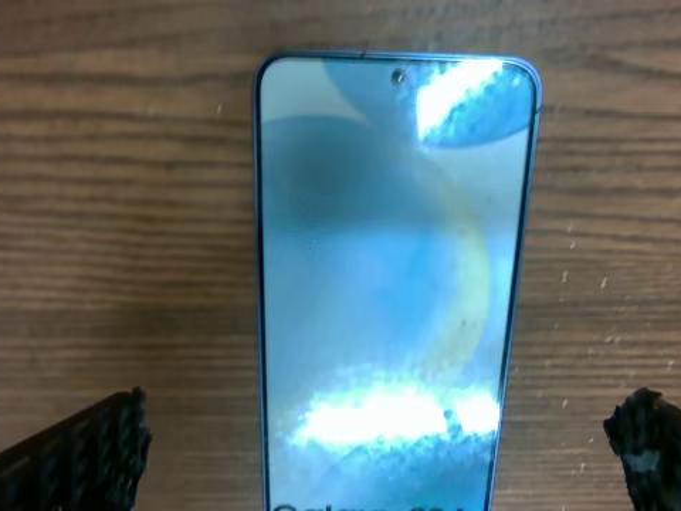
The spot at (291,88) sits 12.5 centimeters from the camera.
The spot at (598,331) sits 14.3 centimeters from the camera.
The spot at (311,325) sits 14.1 centimeters from the camera.
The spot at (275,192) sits 13.3 centimeters from the camera.
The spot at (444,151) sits 12.6 centimeters from the camera.
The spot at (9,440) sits 16.0 centimeters from the camera.
